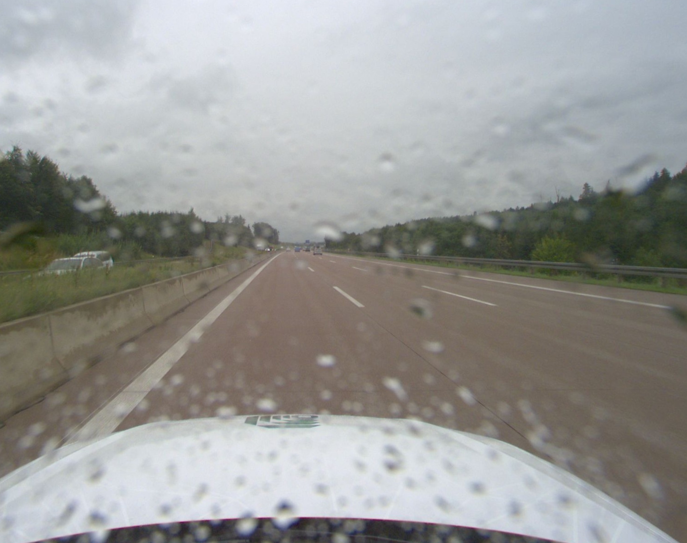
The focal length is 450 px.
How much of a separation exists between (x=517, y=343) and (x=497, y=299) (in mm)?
6314

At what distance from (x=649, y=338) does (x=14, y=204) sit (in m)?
72.0

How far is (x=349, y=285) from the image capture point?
18058 mm

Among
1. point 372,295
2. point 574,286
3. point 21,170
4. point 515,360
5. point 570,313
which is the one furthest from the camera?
point 21,170

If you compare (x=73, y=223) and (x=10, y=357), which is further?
(x=73, y=223)

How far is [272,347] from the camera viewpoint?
6937 mm

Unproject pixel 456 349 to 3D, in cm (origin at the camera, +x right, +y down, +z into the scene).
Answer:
(157, 111, 701)

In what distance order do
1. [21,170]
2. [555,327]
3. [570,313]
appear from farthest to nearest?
1. [21,170]
2. [570,313]
3. [555,327]

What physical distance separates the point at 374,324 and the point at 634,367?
13.5 ft

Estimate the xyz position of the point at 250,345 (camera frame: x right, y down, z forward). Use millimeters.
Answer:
(-1511, 1142, 6981)

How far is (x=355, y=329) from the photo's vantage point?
28.2 feet

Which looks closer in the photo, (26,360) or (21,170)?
(26,360)

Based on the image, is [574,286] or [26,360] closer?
[26,360]

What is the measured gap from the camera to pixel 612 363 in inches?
252

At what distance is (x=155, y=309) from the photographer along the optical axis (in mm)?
8936

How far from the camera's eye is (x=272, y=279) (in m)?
21.3

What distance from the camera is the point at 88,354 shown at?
556 cm

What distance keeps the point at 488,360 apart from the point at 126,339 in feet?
17.8

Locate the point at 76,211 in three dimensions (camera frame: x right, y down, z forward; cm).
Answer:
(-4552, -993, 6969)

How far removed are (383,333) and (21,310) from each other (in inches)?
220

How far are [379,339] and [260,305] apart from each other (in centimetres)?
509

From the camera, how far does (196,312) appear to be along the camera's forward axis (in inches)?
410

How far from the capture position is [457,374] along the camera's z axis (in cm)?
570
